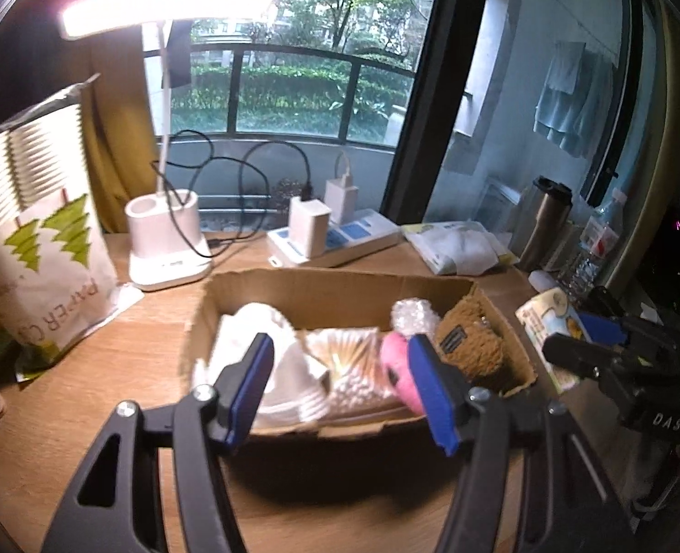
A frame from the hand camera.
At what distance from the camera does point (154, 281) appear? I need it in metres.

Roughly 0.258 m from the viewpoint.

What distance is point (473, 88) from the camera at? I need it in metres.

It's 1.678 m away.

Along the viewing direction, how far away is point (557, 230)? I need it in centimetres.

Its depth is about 38.7 cm.

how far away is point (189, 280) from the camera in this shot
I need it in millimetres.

281 mm.

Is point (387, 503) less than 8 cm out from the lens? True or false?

False

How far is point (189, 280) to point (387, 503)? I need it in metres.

I'd say 0.290 m.

